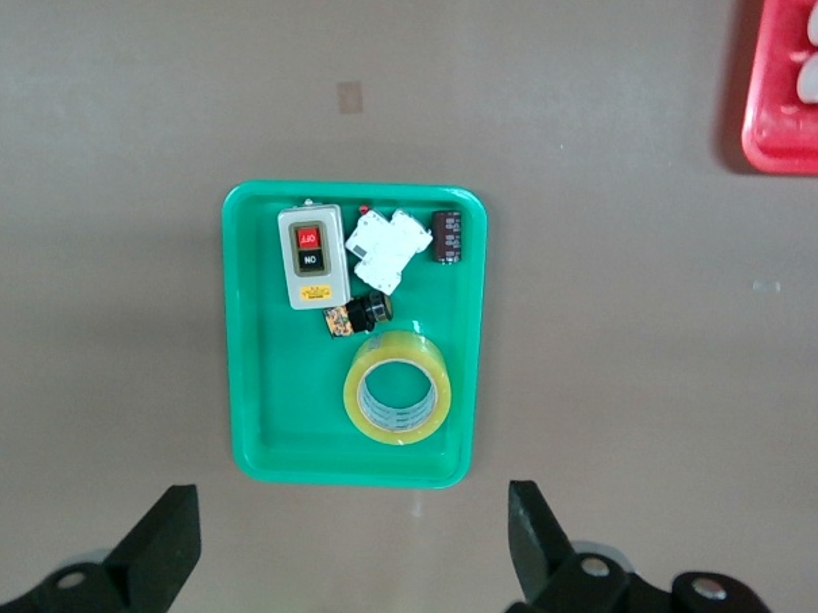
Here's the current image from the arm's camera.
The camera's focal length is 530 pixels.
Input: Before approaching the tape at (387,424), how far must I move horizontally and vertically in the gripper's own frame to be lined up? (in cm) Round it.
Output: 1 to the right and 11 down
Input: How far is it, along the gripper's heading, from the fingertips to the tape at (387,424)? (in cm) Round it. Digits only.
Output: 38
